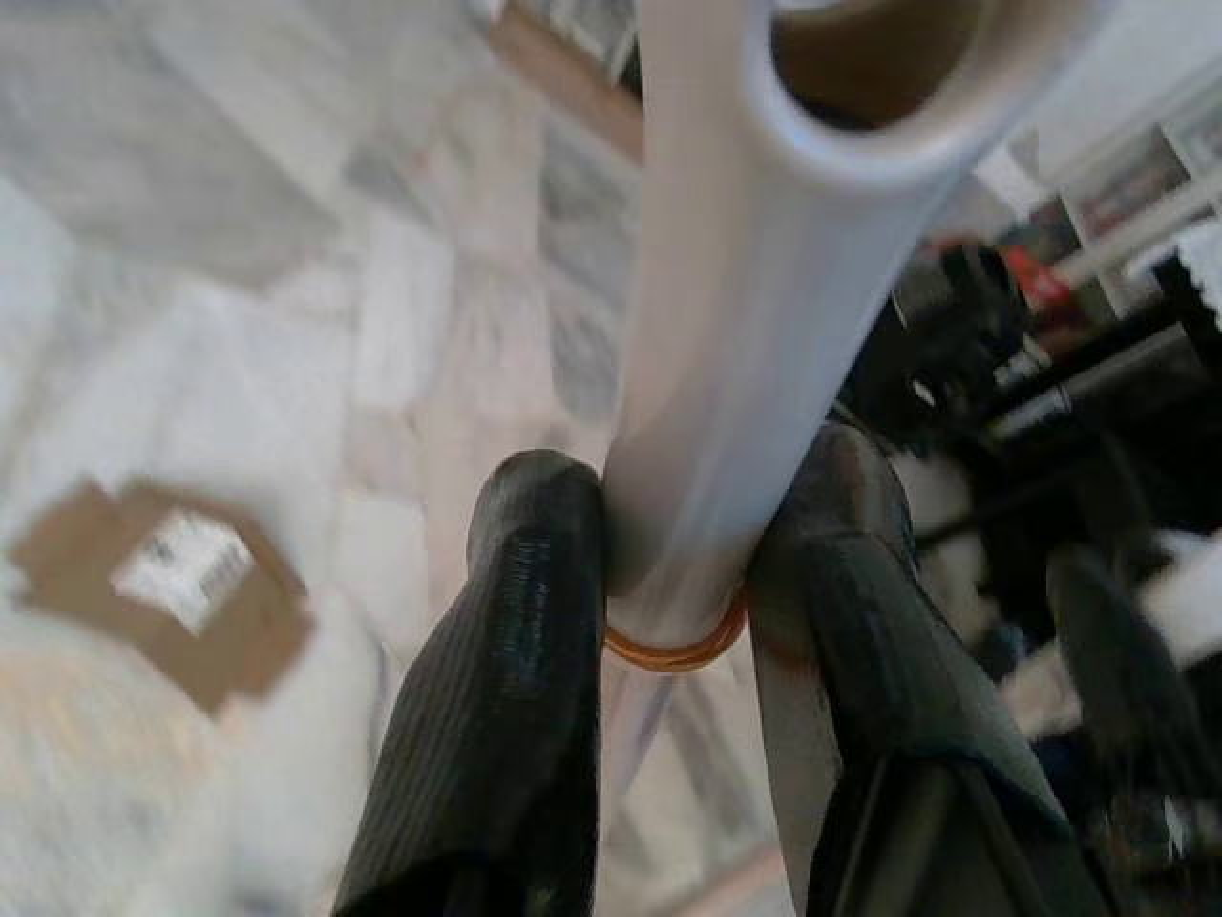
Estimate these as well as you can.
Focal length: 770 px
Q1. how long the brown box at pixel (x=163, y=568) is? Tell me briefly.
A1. Tip to tip, the brown box at pixel (x=163, y=568) measures about 244 mm.

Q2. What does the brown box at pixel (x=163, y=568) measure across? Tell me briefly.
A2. Measured across, the brown box at pixel (x=163, y=568) comes to 155 mm.

